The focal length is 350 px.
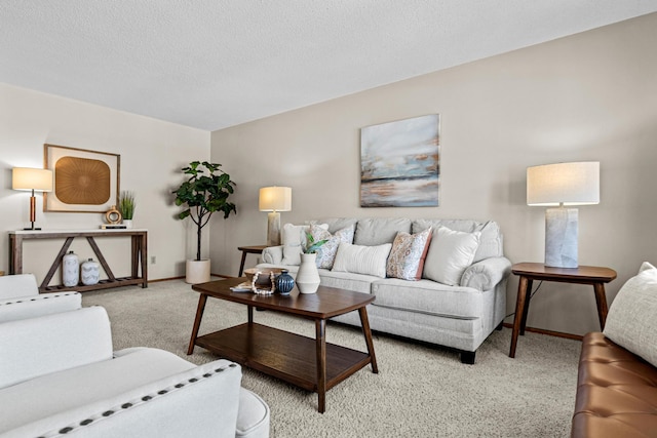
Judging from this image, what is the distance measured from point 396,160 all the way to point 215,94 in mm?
2289

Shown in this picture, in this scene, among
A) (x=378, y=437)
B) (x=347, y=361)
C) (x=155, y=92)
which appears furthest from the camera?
(x=155, y=92)

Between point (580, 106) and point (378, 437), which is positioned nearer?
point (378, 437)

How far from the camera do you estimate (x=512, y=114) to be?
3.09 meters

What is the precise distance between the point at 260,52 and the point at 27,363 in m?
2.80

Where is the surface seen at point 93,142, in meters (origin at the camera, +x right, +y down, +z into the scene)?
(-3.03, -0.99, 4.55)

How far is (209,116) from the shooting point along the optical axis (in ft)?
16.5

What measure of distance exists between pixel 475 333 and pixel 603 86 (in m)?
2.15

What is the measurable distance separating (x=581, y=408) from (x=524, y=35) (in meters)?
2.82

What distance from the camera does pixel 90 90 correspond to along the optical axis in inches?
159

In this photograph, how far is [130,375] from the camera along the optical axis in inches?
44.4

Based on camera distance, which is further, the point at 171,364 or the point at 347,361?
the point at 347,361

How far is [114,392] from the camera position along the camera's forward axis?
100 centimetres

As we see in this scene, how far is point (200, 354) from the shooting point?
2.42 m

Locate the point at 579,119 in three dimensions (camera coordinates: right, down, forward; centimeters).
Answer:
(199, -79, 280)

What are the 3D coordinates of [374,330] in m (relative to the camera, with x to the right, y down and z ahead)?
(0.36, 0.89, 2.79)

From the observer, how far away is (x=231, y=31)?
108 inches

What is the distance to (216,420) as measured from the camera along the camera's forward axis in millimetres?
595

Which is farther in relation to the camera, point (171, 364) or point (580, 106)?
point (580, 106)

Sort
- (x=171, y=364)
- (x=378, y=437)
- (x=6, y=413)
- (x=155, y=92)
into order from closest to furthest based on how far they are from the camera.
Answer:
1. (x=6, y=413)
2. (x=171, y=364)
3. (x=378, y=437)
4. (x=155, y=92)

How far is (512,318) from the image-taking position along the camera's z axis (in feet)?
10.1

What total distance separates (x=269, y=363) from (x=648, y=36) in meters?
3.46

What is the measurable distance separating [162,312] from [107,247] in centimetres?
185
